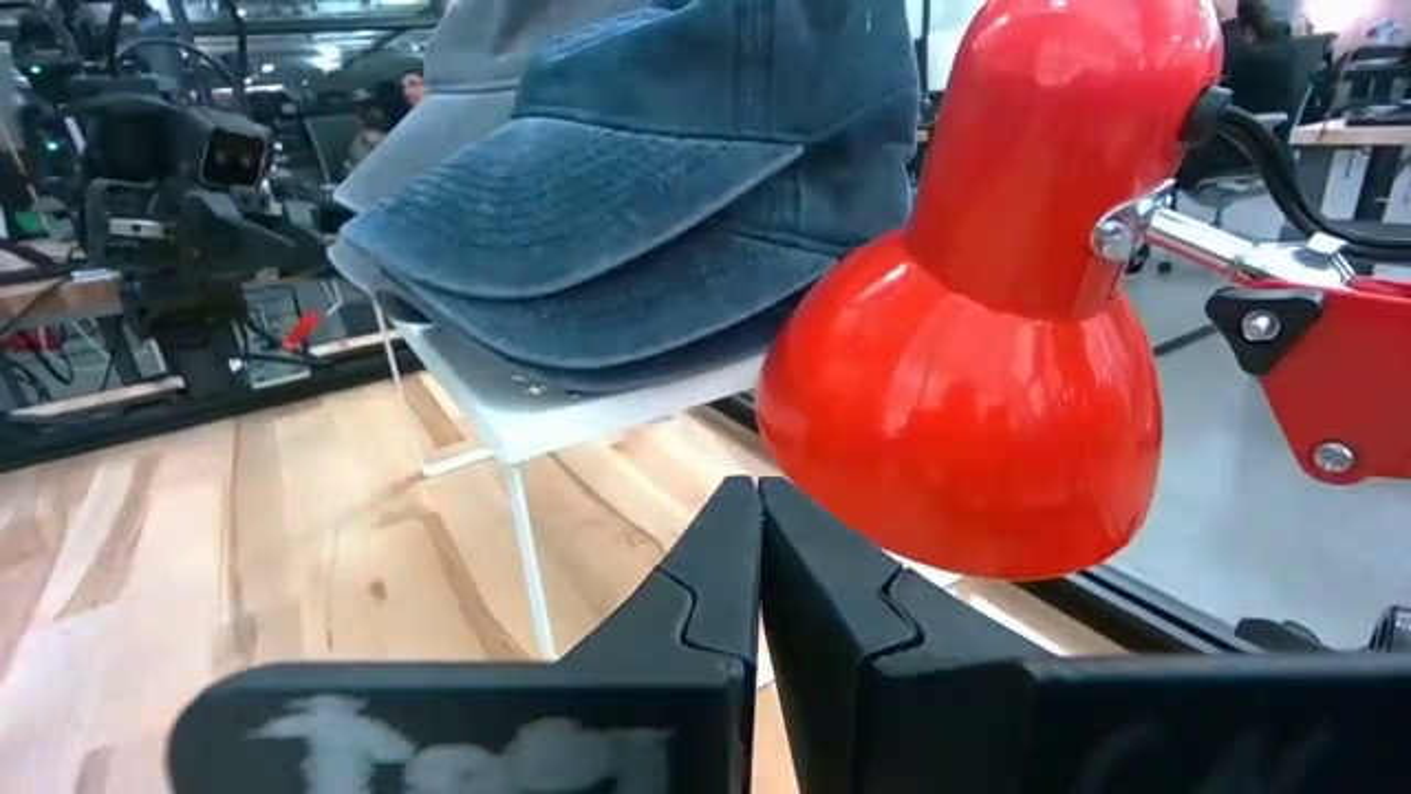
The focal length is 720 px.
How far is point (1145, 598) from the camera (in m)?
0.35
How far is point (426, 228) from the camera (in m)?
0.22
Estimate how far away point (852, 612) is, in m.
0.07
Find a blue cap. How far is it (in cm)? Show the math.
Position in the image: (640, 199)
Edge pixels: (395, 275), (915, 80)
Apparent size = √((915 - 395)² + (275 - 80)²) = 555 px
Actual size ≈ 17.3 cm
Depth = focal length · actual size / apparent size = 720 · 17.3 / 555 = 22.4 cm
